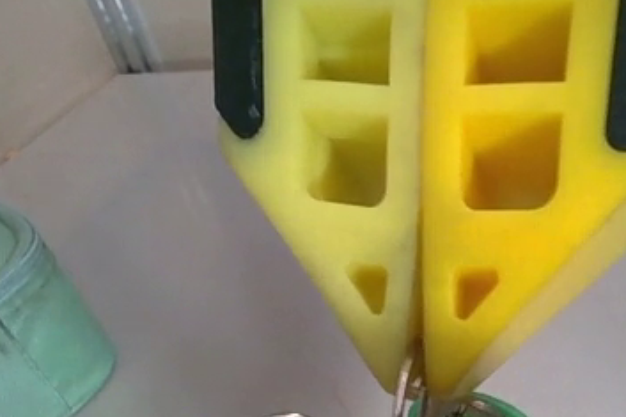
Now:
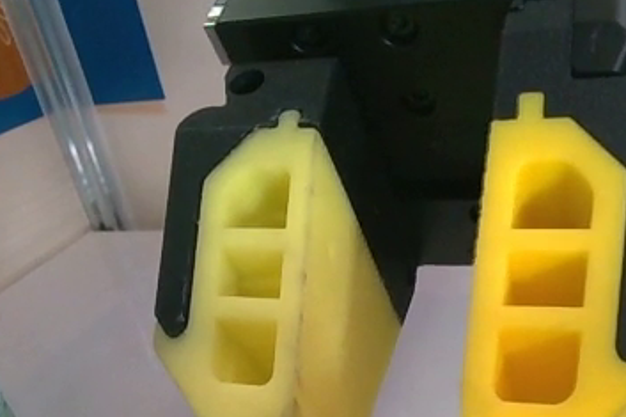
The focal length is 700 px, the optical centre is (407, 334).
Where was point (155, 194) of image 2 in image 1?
[183, 30]
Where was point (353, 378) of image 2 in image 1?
moved
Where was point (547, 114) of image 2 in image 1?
out of view
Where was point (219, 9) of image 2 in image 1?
moved
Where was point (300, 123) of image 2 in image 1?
moved
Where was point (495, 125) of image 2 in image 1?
out of view
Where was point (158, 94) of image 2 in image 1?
out of view
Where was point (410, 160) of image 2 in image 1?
out of view
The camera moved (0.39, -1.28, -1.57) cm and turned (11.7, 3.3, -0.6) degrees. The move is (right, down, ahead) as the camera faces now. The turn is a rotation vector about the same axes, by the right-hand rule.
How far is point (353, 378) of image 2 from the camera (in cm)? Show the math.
In image 1: it moved, so can't triangulate
Estimated depth ≈ 12.4 cm
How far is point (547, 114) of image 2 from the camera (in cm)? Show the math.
In image 1: out of view, so can't triangulate
Estimated depth ≈ 9.7 cm
